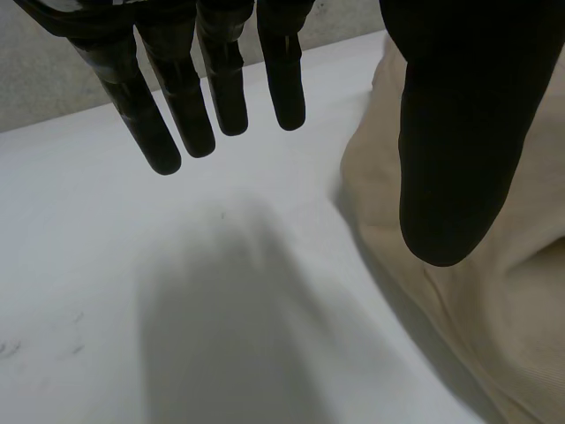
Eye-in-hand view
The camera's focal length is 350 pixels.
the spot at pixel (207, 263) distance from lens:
10.4 inches
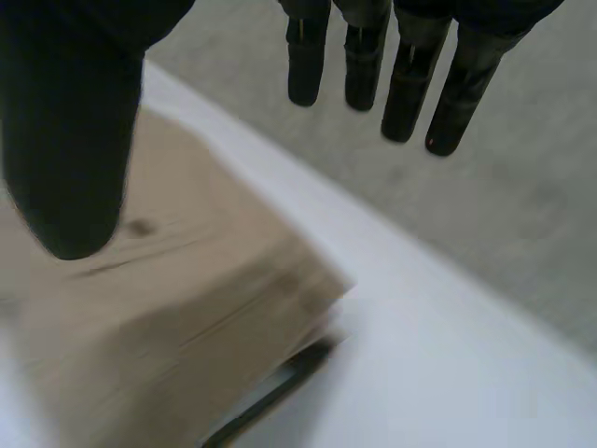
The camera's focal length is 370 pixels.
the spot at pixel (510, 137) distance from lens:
19.8 inches
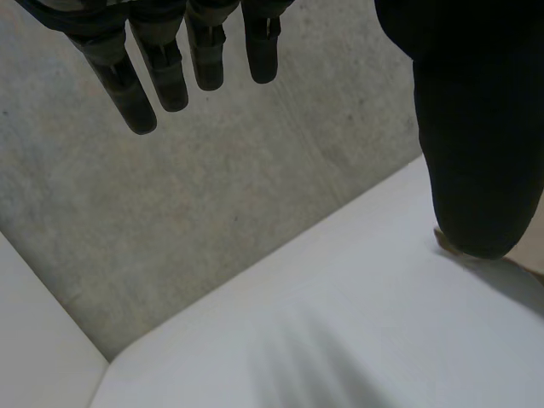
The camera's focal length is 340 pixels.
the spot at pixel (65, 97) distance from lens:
22.8 inches
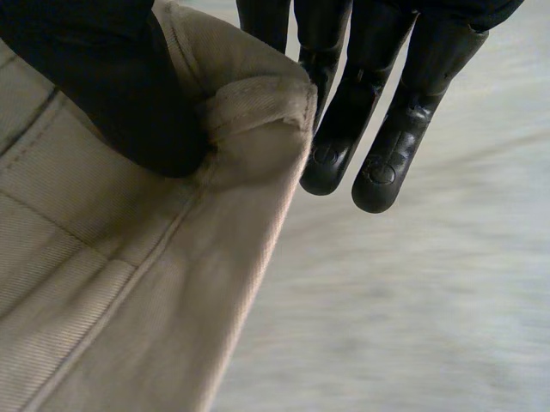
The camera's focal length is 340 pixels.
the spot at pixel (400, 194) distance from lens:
21.4 inches
